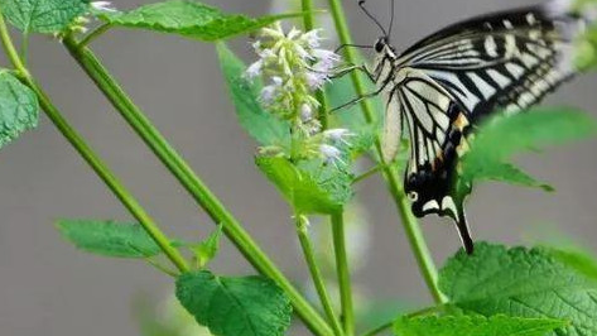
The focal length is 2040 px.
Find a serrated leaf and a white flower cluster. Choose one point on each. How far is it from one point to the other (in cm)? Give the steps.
Serrated leaf: pixel (189, 19), depth ≈ 40.1 cm
White flower cluster: pixel (298, 87), depth ≈ 40.3 cm
Difference in the image plane ≈ 2.5 cm
Depth difference = 40.3 - 40.1 = 0.2 cm
Total distance = √(difference in the image plane² + depth difference²) = √(2.5² + 0.2²) = 2.5 cm
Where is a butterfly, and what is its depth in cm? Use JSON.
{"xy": [460, 92], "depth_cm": 48.5}
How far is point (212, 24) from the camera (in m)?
0.390
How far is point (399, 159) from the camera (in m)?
0.447
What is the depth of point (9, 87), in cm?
39.7
